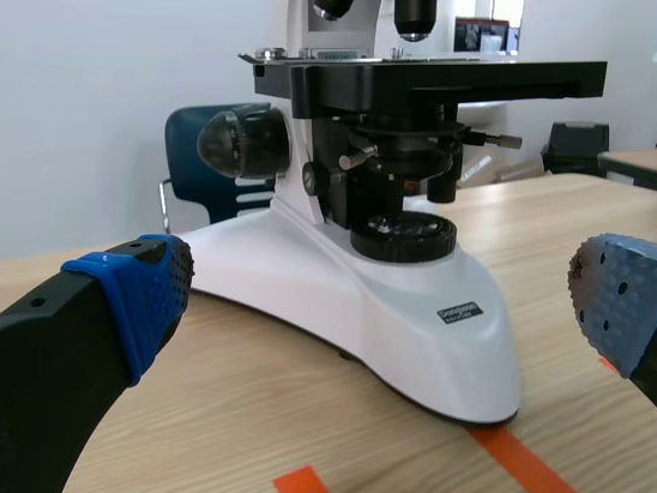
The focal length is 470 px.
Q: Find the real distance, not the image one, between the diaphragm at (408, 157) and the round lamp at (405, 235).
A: 1.8 inches
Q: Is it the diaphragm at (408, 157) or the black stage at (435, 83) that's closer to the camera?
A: the black stage
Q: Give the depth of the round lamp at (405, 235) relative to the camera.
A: 10.5 inches
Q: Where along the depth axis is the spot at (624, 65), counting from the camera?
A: 80.9 inches
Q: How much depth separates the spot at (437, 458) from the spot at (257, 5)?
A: 38.6 inches
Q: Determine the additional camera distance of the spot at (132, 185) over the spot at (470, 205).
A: 22.3 inches
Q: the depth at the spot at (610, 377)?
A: 10.9 inches
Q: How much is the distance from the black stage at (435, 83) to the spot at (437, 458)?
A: 6.8 inches
